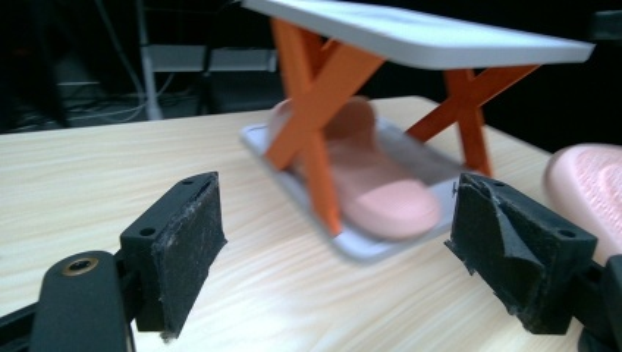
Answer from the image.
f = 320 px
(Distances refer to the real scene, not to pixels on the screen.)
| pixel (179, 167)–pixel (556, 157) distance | 36 centimetres |
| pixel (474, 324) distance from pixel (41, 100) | 183 centimetres |
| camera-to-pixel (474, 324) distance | 23 centimetres |
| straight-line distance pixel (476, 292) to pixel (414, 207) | 8 centimetres |
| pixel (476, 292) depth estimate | 25 centimetres |
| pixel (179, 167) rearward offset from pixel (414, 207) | 8 centimetres |
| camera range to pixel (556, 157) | 26 centimetres |
